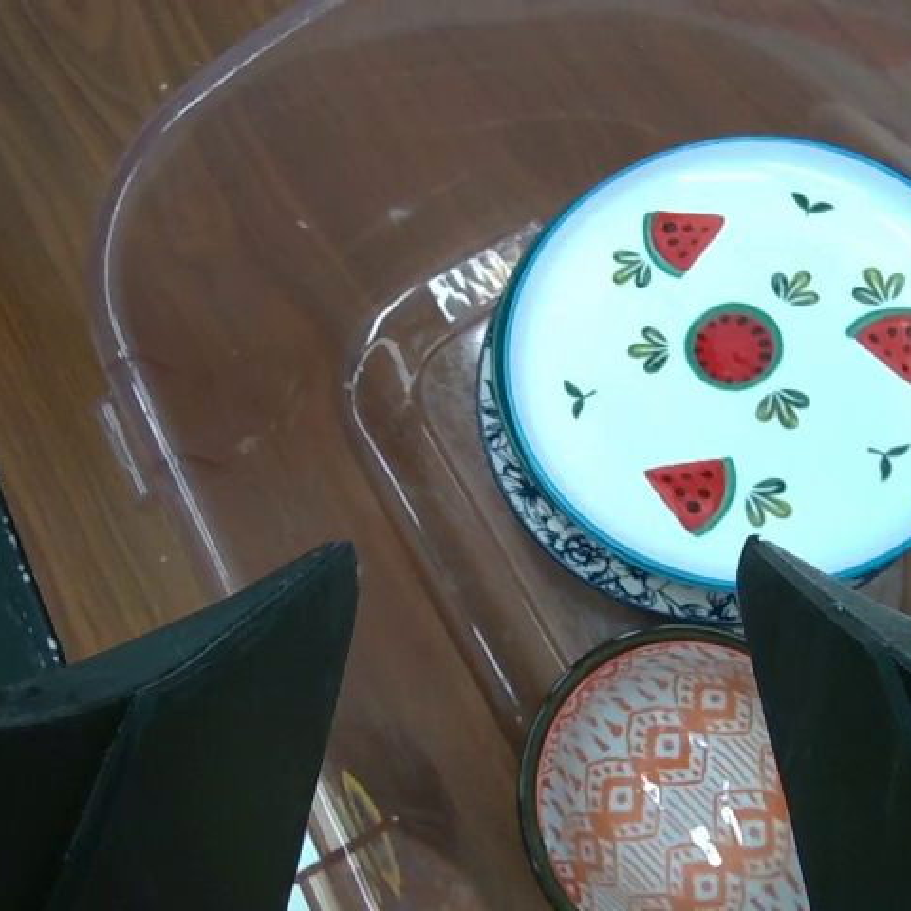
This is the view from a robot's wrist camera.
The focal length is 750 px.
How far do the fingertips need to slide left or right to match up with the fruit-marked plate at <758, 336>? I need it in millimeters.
right by 90

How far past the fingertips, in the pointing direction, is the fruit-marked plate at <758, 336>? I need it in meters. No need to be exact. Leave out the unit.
0.17

